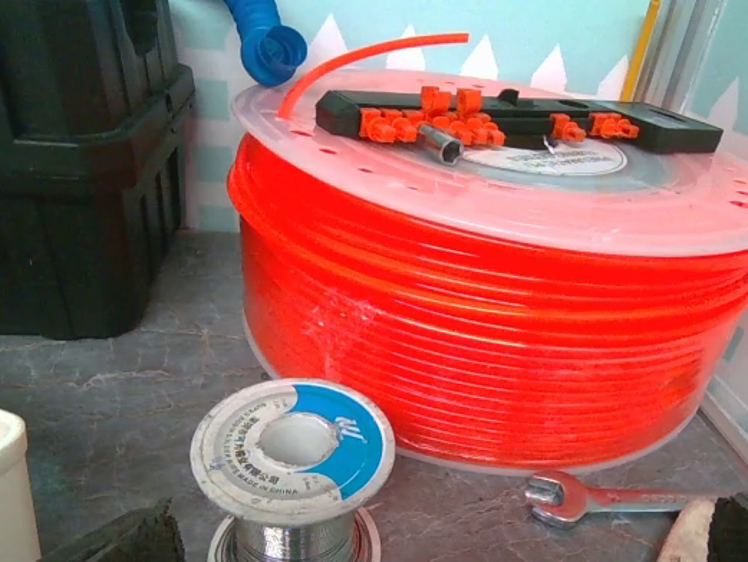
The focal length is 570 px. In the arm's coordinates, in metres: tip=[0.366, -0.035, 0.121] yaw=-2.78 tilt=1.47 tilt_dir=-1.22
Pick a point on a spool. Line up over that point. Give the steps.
Spool: at (292, 454)
Going straight down, the gripper lands: below the image
Error right in the image ≈ -0.036 m
Error up in the image ≈ 0.072 m
Image right, in the arm's axes = (cos(yaw), sin(yaw)) = (cos(-2.78), sin(-2.78)) = (-0.935, -0.354)
Image up, in the arm's axes = (-sin(yaw), cos(yaw)) = (0.354, -0.935)
Move = error right × image right + error up × image up = -0.036 × (-0.935, -0.354) + 0.072 × (0.354, -0.935) = (0.059, -0.055) m
Target = tip + move = (0.366, -0.035) + (0.059, -0.055) = (0.425, -0.090) m
Length of the move = √(0.059² + (-0.055)²) = 0.081 m
Already lined up (within 0.02 m)? 0.081 ≥ 0.02, so no
